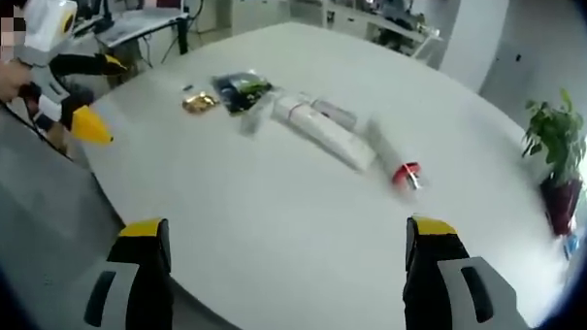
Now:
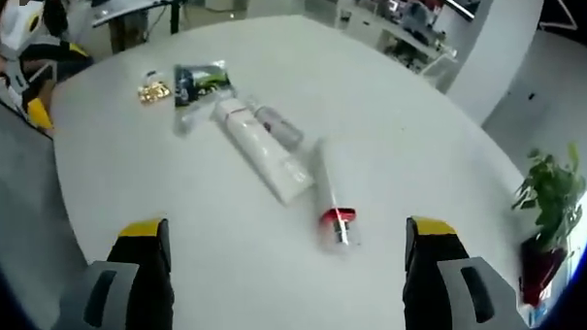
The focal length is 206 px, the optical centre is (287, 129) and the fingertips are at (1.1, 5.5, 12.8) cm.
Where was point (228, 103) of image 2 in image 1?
[285, 101]
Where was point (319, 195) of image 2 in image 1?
[385, 161]
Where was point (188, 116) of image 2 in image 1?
[255, 117]
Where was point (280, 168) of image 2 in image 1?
[352, 145]
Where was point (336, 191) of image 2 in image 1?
[401, 153]
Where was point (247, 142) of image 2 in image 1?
[317, 129]
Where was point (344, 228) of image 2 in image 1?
[414, 177]
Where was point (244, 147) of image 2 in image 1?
[314, 134]
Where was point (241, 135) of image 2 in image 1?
[308, 125]
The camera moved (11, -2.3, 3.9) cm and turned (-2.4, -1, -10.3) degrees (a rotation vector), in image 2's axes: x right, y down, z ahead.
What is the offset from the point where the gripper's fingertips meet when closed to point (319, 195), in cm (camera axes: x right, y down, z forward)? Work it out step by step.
In image 1: (385, 161)
Lens distortion: too large to triangulate
Depth ≈ 25.9 cm
Right of the camera ≈ 4.2 cm
Down from the camera ≈ 8.6 cm
From the fingertips = (right, down, depth) − fingertips = (4.2, 8.6, 25.9) − (1.1, 5.5, 12.8) = (3.1, 3.1, 13.1) cm
Between the fingers? no
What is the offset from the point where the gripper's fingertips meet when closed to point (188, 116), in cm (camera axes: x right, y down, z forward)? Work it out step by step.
In image 1: (255, 117)
Lens distortion: too large to triangulate
Depth ≈ 28.3 cm
Right of the camera ≈ -14.9 cm
Down from the camera ≈ -1.9 cm
From the fingertips = (right, down, depth) − fingertips = (-14.9, -1.9, 28.3) − (1.1, 5.5, 12.8) = (-16.0, -7.4, 15.5) cm
Between the fingers? no
